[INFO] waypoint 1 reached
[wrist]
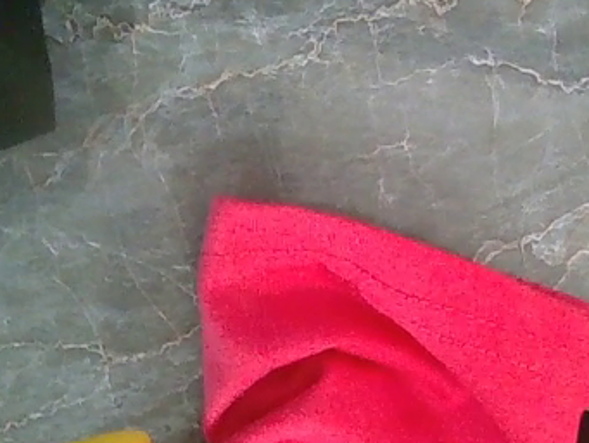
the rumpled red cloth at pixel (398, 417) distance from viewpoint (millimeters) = 173
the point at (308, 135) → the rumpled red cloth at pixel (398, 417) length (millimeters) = 75
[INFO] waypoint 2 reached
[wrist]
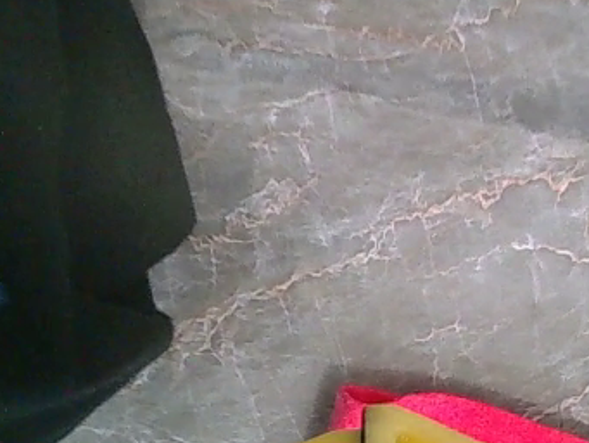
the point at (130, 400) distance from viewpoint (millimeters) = 181
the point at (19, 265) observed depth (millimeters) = 105
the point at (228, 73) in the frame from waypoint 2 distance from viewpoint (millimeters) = 177
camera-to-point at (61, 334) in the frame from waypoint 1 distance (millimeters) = 173
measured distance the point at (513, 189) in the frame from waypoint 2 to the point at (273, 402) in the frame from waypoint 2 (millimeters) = 90
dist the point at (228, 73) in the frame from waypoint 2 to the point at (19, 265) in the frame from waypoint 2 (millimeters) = 88
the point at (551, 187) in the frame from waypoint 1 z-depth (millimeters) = 181
